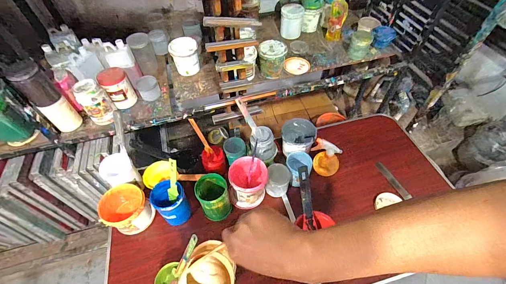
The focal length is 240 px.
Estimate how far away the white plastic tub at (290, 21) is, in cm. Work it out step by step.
Edges: (292, 3), (291, 40)
True size: about 19.3 cm
Size in the image = sqrt((292 - 291)^2 + (40 - 3)^2) = 37 px
Distance from the camera = focal length * true size / size in the image = 240 * 19.3 / 37 = 125.2 cm
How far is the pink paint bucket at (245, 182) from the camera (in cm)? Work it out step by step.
Edges: (247, 155), (247, 209)
True size: about 18.6 cm
Size in the image = 209 - 155 = 54 px
Distance from the camera = focal length * true size / size in the image = 240 * 18.6 / 54 = 82.7 cm
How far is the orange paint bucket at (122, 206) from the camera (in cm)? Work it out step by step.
Edges: (96, 209), (155, 209)
True size: about 18.8 cm
Size in the image = 155 - 96 = 59 px
Distance from the camera = focal length * true size / size in the image = 240 * 18.8 / 59 = 76.5 cm
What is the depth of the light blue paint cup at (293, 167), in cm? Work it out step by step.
Edges: (298, 151), (298, 186)
True size: about 13.1 cm
Size in the image = 186 - 151 = 35 px
Distance from the camera = focal length * true size / size in the image = 240 * 13.1 / 35 = 89.8 cm
